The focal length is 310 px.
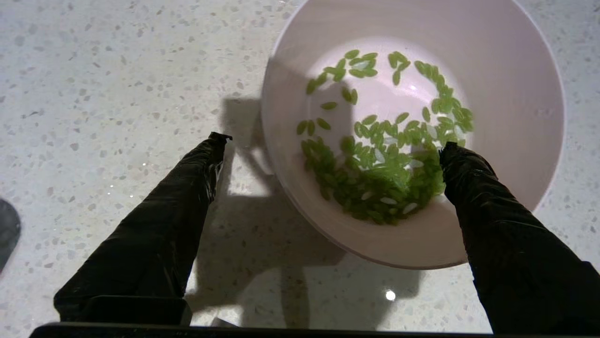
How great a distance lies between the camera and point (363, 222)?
0.14m

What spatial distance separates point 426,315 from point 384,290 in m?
0.03

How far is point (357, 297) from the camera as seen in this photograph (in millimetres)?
146

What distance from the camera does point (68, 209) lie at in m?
0.13

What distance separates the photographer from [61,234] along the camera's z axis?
130mm

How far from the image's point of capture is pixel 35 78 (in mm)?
134

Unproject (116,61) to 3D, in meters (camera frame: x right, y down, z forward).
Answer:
(-0.085, -0.052, 0.140)

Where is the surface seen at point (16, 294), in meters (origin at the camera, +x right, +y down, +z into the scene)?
(-0.117, 0.050, 0.125)

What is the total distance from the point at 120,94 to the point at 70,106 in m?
0.02

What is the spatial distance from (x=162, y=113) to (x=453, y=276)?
0.16m

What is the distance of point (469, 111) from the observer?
15.5cm

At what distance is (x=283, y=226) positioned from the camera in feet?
0.47

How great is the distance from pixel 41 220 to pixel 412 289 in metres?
0.17

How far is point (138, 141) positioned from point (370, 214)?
11.0cm

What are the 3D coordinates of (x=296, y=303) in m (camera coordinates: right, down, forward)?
(-0.002, 0.060, 0.142)

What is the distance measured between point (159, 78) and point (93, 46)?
0.03m

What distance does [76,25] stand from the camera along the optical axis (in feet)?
0.46

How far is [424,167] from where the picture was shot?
0.15 meters
